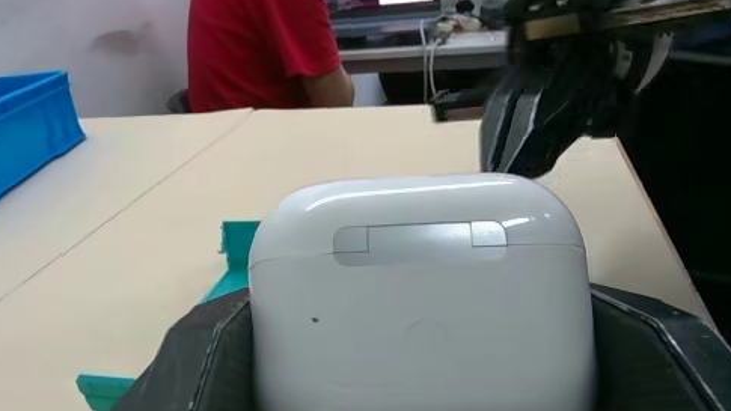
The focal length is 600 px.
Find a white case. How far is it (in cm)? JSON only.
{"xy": [422, 306], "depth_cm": 8.6}
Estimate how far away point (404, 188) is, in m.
0.091
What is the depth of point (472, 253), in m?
0.087
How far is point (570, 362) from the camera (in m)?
0.083
